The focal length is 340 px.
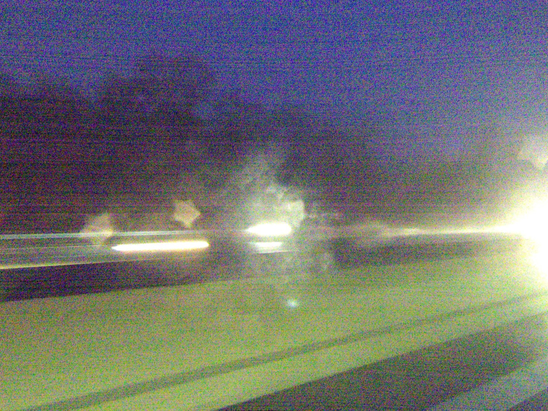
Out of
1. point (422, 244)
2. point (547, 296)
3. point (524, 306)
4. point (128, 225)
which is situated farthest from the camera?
point (128, 225)

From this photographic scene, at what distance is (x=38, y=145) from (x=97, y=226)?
11008mm

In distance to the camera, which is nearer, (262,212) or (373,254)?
(373,254)

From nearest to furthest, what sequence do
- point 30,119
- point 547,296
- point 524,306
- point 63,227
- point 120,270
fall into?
point 120,270
point 524,306
point 547,296
point 63,227
point 30,119

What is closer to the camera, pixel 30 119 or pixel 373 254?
pixel 373 254

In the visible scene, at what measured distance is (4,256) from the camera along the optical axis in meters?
14.0

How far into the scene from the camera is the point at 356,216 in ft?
151

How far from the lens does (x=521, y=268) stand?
5.19m

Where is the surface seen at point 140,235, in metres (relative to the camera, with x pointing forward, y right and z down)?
(27.39, -10.92, 2.39)

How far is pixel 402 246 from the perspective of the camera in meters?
7.24

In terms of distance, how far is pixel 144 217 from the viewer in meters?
31.7

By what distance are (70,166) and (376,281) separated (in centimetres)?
3758

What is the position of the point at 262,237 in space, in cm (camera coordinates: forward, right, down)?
(1328, -45, 120)

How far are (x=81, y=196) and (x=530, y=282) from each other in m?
34.0

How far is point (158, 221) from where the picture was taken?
31.8 meters

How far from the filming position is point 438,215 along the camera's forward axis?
5745 cm

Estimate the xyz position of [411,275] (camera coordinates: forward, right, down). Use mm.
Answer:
(3904, 1583, 778)

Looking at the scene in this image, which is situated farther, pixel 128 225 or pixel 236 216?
pixel 236 216

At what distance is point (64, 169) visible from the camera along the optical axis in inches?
1325

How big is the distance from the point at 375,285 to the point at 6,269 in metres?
4.08

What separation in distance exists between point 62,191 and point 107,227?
6.01m

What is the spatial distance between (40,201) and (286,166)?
178 feet

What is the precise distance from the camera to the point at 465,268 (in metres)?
4.51
